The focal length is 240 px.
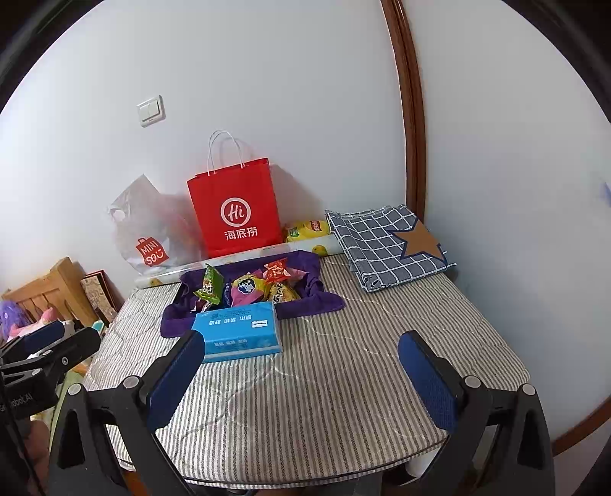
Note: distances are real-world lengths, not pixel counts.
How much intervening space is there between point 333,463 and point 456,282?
61.8 centimetres

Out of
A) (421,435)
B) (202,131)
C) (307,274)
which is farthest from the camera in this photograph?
(202,131)

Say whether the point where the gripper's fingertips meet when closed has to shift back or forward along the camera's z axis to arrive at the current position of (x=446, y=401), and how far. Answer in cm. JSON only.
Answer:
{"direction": "back", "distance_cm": 7.0}

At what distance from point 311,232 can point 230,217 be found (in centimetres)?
24.3

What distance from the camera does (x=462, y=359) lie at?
12.03 inches

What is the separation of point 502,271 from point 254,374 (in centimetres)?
58.1

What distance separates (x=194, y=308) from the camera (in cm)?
51.2

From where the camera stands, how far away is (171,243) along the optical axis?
59.6 cm

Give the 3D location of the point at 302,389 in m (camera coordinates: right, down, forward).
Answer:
(0.001, 0.187, 0.321)

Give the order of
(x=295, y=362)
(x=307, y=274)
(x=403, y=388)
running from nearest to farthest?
(x=403, y=388), (x=295, y=362), (x=307, y=274)

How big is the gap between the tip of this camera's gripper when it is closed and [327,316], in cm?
33.6

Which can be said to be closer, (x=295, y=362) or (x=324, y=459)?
(x=324, y=459)

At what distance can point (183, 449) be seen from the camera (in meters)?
0.231

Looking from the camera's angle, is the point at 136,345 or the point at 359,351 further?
the point at 136,345

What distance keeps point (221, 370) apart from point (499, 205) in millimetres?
669

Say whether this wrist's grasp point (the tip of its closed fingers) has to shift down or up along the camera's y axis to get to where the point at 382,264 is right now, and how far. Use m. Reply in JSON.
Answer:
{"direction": "up", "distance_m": 0.039}

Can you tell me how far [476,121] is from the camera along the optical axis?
0.356 m

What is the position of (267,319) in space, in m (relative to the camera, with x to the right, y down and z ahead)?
(-0.057, 0.090, 0.385)

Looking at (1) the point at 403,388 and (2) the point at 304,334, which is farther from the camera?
(2) the point at 304,334

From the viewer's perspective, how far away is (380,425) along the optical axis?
0.821 ft

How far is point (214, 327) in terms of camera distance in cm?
37.5

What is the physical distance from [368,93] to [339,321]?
658 mm

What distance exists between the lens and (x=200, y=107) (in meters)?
0.524

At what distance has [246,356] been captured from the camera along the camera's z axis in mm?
381

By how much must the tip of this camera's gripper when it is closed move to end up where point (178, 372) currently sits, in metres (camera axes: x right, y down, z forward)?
(-0.051, 0.007, -0.050)

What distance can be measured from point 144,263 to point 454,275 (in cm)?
95.9

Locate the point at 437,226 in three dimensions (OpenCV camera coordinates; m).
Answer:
(0.441, -0.127, 0.667)
